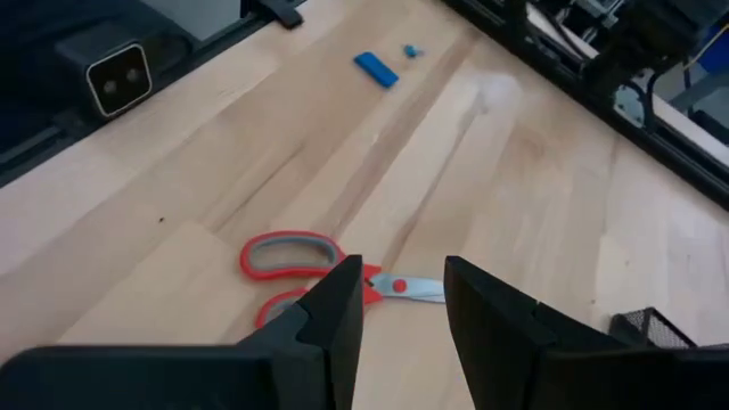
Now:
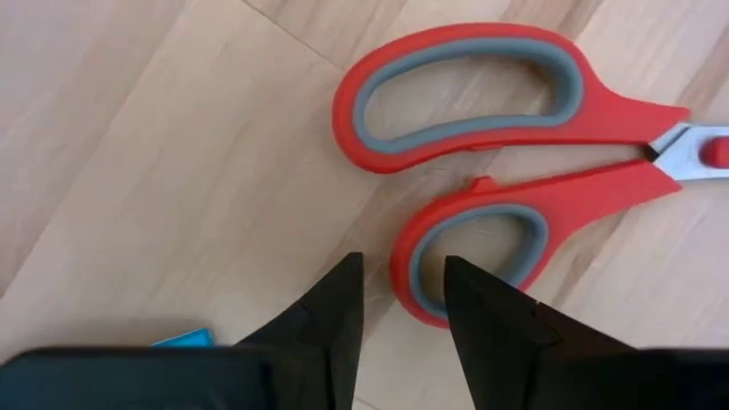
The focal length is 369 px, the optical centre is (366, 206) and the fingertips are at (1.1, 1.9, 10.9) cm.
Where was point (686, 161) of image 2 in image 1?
[386, 288]
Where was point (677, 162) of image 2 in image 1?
[382, 288]
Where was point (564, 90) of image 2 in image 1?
[331, 257]
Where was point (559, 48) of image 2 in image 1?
[329, 245]
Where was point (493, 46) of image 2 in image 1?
[306, 239]
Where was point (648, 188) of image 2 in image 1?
[369, 297]
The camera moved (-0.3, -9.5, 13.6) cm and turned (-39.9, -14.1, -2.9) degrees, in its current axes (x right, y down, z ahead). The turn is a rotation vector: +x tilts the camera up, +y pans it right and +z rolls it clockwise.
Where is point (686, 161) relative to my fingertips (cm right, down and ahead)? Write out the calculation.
Match in image 1: (386, 288)
Lens distortion: small
With the camera's turn undone = (386, 288) rotated by (39.9, 14.1, 2.9) degrees = (494, 15)
Disparity in x = 494 - 686 = -192 px
Pixels from centre = 494 - 366 = 128 px
Depth = (focal length * move right - pixels from centre * move ahead) / disparity = (369 * (-0.3) - 128 * 13.6) / (-192) = (-110.7 - 1740.8) / (-192) = -1851.5 / (-192) = 9.6 cm
Right of the camera = (x - centre x) * depth / focal length = (686 - 366) * 9.6 / 369 = 8.3 cm
Down from the camera = (y - centre y) * depth / focal length = (161 - 206) * 9.6 / 369 = -1.2 cm
From the fingertips = (right, down, depth) - fingertips = (8.3, -1.2, 9.6) - (1.1, 1.9, 10.9) = (7.2, -3.1, -1.3) cm
Is that point where the fingertips would close? no
